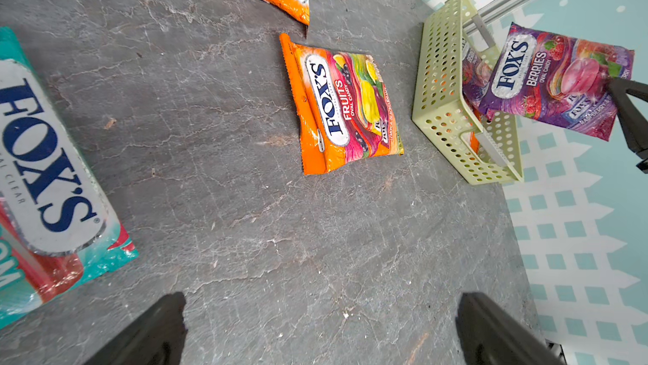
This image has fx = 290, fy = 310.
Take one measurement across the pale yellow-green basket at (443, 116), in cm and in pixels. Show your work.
Physical size ≈ 31.5 cm
Opposite edges: (436, 11), (481, 184)
Size in pixels = sqrt((481 - 436)^2 + (184 - 11)^2) = 179 px
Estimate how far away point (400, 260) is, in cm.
34.0
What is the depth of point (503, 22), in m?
0.731
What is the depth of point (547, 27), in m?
0.662
